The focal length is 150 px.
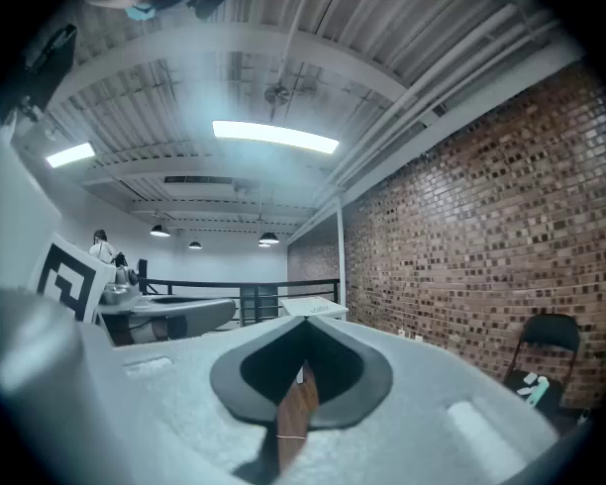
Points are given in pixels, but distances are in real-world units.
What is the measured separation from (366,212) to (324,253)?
1.688m

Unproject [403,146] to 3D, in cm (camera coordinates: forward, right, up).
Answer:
(154.3, 131.7, 126.2)

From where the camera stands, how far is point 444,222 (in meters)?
1.122

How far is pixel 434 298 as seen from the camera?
3.814 feet

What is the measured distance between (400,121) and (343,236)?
77.38 inches

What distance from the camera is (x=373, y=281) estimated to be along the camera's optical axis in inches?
80.28

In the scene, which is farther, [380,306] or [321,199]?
[321,199]

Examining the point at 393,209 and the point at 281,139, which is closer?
the point at 281,139

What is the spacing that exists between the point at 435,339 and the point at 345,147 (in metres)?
2.850

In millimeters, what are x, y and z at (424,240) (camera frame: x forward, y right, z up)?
(1337, 1295, 23)

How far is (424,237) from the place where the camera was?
4.392 ft

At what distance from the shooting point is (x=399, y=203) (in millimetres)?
1669

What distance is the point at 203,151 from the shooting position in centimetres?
198.5

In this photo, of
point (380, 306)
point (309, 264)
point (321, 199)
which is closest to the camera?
point (380, 306)

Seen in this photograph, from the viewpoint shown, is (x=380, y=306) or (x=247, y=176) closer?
(x=380, y=306)

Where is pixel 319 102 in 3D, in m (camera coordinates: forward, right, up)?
(1.397, 0.182, 1.680)

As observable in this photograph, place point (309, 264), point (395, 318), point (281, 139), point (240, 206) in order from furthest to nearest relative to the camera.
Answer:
1. point (309, 264)
2. point (240, 206)
3. point (395, 318)
4. point (281, 139)

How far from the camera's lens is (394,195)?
1744 millimetres

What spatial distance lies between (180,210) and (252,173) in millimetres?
2655

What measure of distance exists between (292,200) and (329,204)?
3.990ft

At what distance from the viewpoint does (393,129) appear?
1.266 metres

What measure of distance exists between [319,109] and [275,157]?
1125 millimetres

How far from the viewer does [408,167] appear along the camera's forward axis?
1.510 metres
